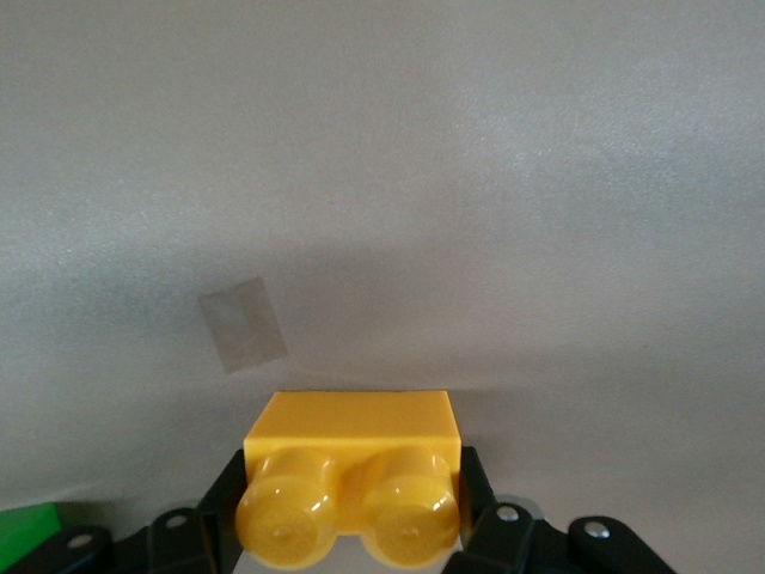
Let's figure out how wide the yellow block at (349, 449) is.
5.9 centimeters
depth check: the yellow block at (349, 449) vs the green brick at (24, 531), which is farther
The green brick
